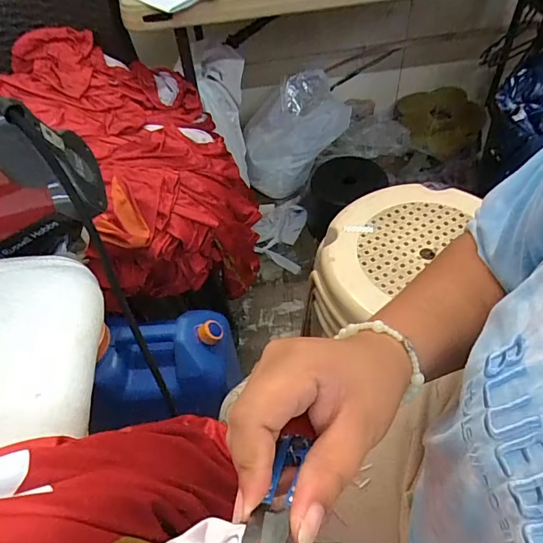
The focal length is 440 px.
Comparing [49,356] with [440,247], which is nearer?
[49,356]

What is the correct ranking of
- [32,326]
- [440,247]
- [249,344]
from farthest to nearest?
[249,344], [440,247], [32,326]

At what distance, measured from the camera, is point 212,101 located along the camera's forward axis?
1.05 meters

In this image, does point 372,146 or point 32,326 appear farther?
point 372,146

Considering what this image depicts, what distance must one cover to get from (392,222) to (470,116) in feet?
3.42

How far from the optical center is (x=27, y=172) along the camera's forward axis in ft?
1.30

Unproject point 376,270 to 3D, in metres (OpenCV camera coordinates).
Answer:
(0.159, -0.001, 0.670)

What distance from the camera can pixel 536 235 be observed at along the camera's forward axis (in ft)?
0.88

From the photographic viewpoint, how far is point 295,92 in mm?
1383

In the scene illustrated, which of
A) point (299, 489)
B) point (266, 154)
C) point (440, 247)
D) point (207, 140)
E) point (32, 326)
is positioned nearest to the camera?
point (299, 489)

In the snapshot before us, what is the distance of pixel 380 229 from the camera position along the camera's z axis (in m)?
0.71

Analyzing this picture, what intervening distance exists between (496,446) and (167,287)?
28.40 inches

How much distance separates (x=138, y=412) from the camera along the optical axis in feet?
2.55

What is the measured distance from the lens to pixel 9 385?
326 mm

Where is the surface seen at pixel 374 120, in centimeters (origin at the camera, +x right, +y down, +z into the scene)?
(36.6, -53.6, 156.6)

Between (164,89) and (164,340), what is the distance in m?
0.52

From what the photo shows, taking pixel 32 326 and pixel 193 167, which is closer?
pixel 32 326

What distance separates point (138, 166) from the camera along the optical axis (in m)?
0.77

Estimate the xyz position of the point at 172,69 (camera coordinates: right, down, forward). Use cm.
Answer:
(-22.2, -45.3, 99.1)

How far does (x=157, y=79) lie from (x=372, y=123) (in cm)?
88.1

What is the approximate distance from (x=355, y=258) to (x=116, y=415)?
0.48 m

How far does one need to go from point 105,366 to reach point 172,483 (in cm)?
47.5

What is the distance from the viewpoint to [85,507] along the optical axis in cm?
24.6
